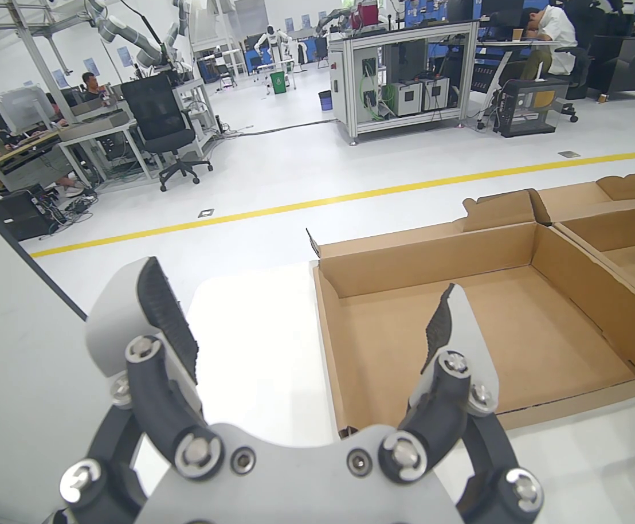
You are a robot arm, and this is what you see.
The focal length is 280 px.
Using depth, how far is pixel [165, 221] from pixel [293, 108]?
Approximately 10.2 feet.

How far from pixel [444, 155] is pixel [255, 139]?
My estimate is 7.7 feet.

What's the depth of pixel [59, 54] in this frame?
About 9.8 feet from the camera.

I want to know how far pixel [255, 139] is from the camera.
Around 11.8 feet.

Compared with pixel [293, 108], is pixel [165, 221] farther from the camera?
no

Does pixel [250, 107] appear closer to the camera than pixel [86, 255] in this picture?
no

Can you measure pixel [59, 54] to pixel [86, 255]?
That's roughly 10.0 feet.

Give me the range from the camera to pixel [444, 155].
Close to 8.0 feet.

